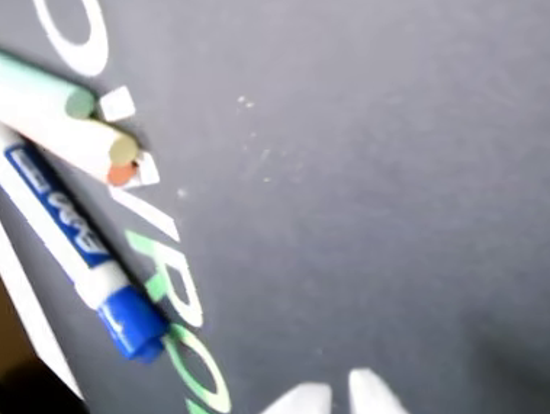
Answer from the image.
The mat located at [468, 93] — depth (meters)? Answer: Somewhere near 0.070 m.
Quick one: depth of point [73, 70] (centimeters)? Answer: It's roughly 16.2 cm from the lens.
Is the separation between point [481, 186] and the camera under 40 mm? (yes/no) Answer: no
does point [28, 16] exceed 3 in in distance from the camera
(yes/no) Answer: yes
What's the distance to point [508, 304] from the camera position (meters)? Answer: I'd estimate 0.083 m.
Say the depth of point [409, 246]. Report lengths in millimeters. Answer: 93 mm, roughly.
